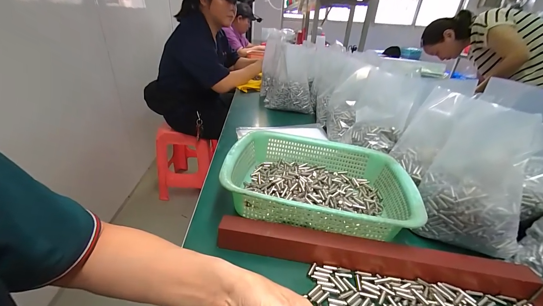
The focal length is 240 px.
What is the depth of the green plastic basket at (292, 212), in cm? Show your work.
Edges: (219, 171), (425, 207)
Real size ≈ 36.4 cm
Size in pixels = √((425 - 219)² + (207 - 171)²) = 209 px
Distance from the camera = focal length · real size / size in pixels = 240 · 36.4 / 209 = 41.8 cm
